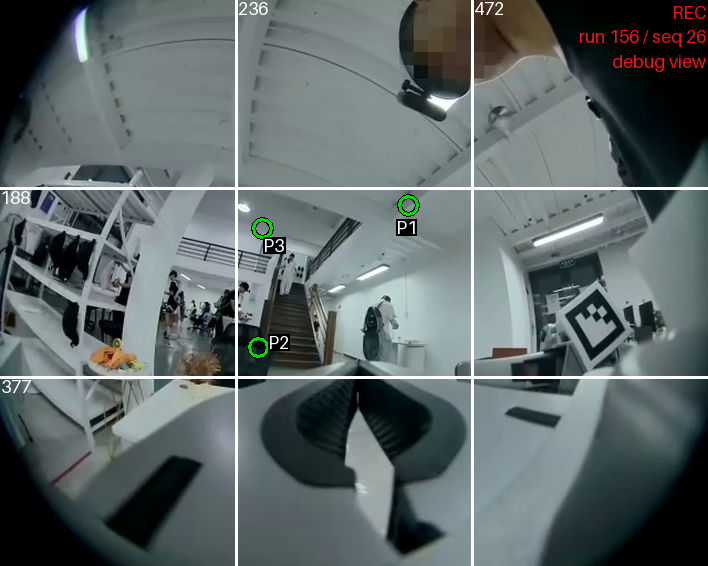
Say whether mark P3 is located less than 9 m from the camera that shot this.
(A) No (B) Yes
B
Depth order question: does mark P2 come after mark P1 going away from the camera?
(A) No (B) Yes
A
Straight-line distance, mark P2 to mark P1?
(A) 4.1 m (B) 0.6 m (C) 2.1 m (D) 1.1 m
C
